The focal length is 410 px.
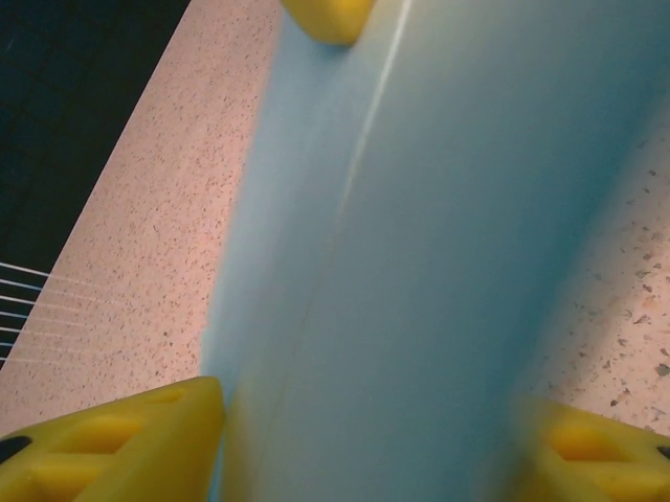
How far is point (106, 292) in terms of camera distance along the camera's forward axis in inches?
14.33

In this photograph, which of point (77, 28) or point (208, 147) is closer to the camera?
point (208, 147)

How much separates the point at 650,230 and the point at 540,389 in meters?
0.065

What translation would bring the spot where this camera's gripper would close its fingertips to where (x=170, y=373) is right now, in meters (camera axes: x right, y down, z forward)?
(-0.111, 0.048, 0.178)

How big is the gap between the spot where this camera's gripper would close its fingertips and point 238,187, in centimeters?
22.1

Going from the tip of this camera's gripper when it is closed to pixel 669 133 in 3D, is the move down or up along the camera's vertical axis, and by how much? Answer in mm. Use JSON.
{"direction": "up", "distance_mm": 75}

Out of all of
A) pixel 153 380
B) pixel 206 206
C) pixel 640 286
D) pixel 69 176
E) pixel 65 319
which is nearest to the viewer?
pixel 640 286

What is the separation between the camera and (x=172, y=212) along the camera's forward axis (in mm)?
335

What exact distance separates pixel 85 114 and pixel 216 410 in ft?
1.513

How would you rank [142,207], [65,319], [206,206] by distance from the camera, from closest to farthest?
[206,206] < [142,207] < [65,319]

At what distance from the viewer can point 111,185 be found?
0.434 meters

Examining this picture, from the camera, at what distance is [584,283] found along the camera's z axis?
141 millimetres

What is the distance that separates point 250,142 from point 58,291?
302 millimetres

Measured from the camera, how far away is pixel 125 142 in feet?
1.461

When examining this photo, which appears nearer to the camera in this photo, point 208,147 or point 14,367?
point 208,147

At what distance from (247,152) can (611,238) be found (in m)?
0.231

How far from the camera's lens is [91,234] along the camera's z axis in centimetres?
42.5

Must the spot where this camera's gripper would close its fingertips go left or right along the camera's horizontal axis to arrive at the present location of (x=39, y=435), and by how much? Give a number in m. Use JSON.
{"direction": "left", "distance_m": 0.049}

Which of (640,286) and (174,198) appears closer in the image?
(640,286)

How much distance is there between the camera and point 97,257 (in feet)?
1.303

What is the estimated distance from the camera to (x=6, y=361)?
0.467 m

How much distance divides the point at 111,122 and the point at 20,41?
0.101 metres

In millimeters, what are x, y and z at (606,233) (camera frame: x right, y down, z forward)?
(95, -6, 142)

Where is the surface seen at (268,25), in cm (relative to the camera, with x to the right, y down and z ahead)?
(-5.5, -18.5, 33.2)

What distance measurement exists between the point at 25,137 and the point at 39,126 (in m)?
0.017

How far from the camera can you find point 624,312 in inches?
5.18

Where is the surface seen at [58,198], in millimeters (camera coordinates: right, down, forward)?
(-306, -58, 446)
